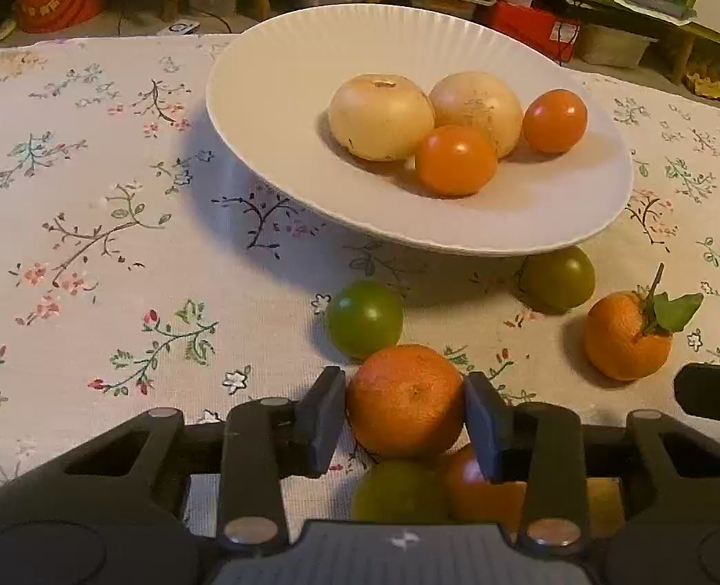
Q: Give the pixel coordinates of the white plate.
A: <294, 66>
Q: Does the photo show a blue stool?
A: No.
